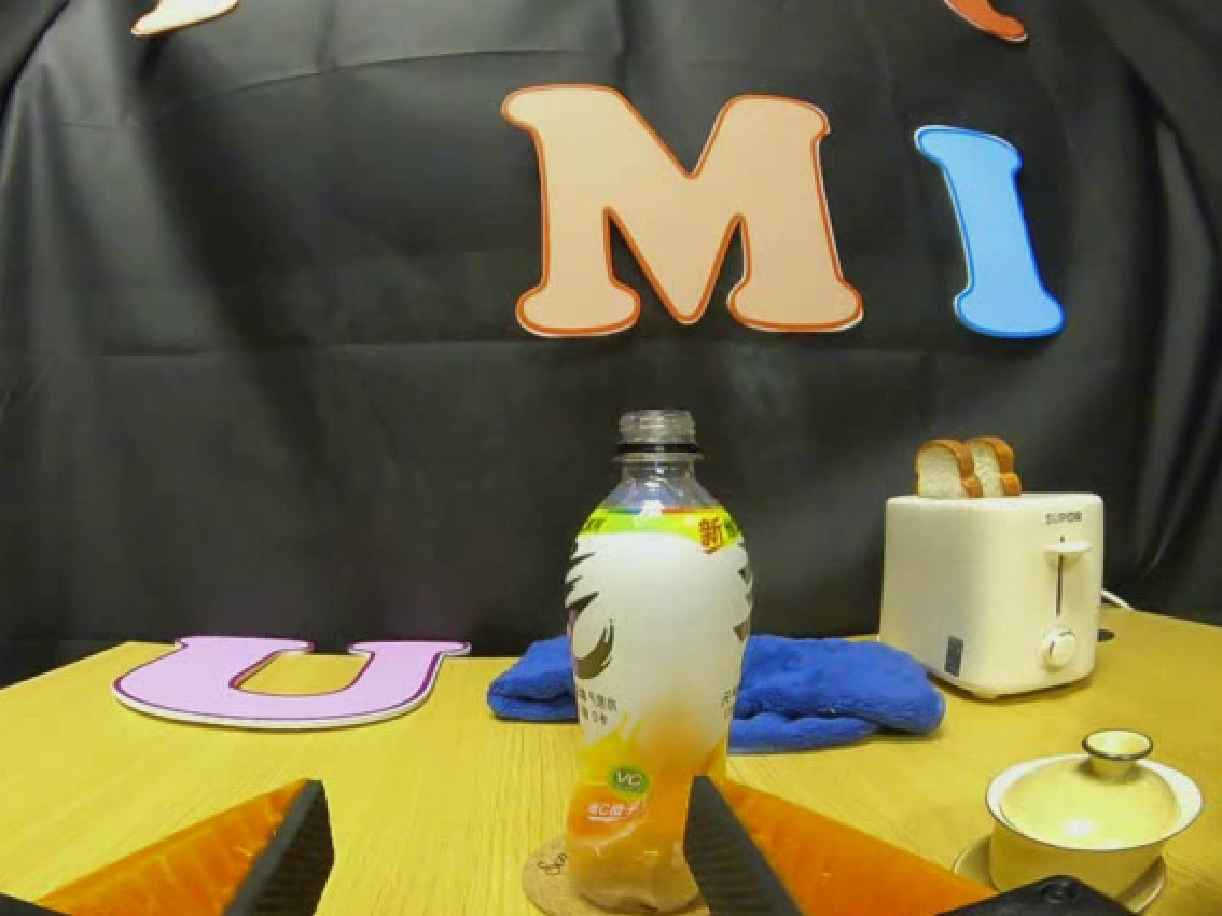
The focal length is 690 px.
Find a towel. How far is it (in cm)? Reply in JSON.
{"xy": [826, 688], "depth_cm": 43.4}
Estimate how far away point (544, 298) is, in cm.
67.3
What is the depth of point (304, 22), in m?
0.687
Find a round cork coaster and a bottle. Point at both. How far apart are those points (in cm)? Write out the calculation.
Round cork coaster: pixel (550, 889), depth ≈ 25.5 cm
Bottle: pixel (654, 587), depth ≈ 22.8 cm
Gap across the image ≈ 16.3 cm
Depth gap = 25.5 − 22.8 = 2.7 cm
Total distance = √(gap across the image² + depth gap²) = √(16.3² + 2.7²) = 16.5 cm
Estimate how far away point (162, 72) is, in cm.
71.3
